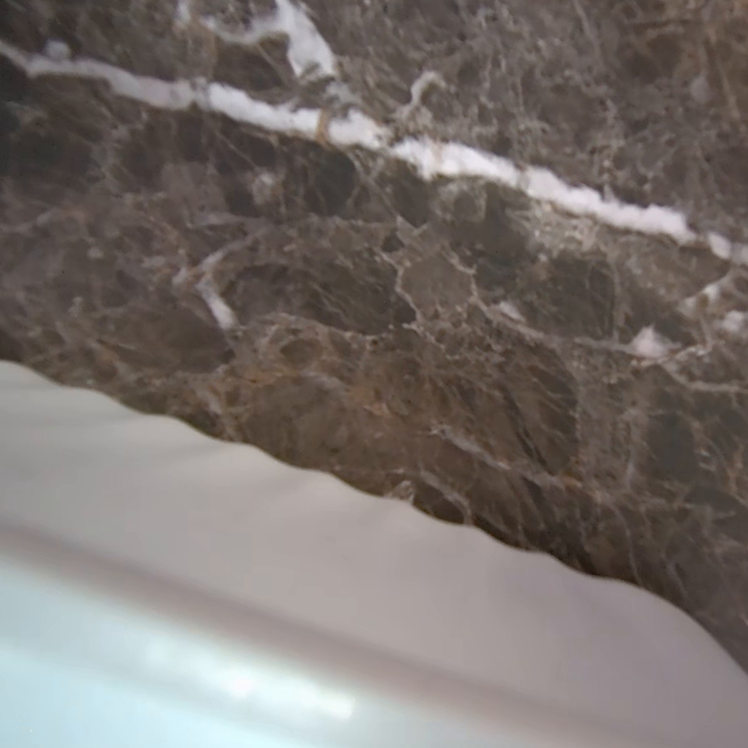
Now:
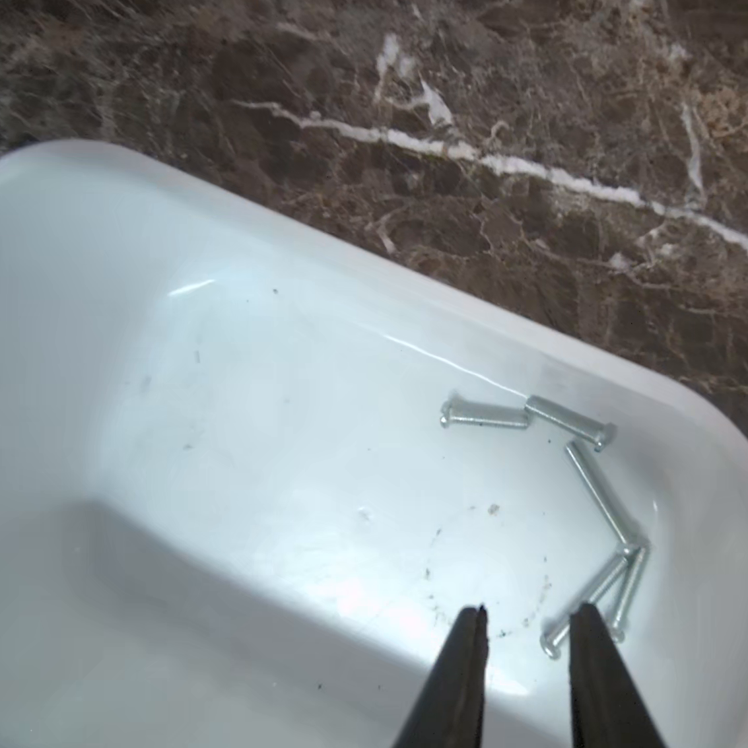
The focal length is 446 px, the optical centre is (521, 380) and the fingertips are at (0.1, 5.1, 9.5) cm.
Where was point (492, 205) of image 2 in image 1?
[416, 237]
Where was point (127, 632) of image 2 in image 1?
out of view
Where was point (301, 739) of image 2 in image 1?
out of view
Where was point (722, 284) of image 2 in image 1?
out of view
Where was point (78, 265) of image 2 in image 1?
out of view
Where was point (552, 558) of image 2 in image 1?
out of view
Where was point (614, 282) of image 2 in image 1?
[642, 381]
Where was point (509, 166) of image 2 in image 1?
[447, 162]
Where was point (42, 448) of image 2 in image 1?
out of view
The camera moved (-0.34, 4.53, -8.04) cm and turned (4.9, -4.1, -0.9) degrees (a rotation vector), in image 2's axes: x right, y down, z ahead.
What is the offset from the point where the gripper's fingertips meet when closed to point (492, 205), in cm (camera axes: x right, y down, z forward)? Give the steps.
Match in image 1: (416, 237)
Lens distortion: small, but non-square pixels can throw off triangulation
Depth ≈ 18.0 cm
Right of the camera ≈ -1.2 cm
Down from the camera ≈ -6.6 cm
From the fingertips = (right, down, depth) - fingertips = (-1.2, -6.6, 18.0) - (0.1, 5.1, 9.5) = (-1.3, -11.7, 8.5) cm
Between the fingers? no
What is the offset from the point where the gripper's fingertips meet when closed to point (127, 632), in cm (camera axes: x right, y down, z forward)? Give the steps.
Match in image 1: out of view, so can't triangulate
Depth ≈ 16.7 cm
Right of the camera ≈ -14.8 cm
Down from the camera ≈ 8.8 cm
From the fingertips = (right, down, depth) - fingertips = (-14.8, 8.8, 16.7) - (0.1, 5.1, 9.5) = (-14.9, 3.7, 7.2) cm
Between the fingers? no
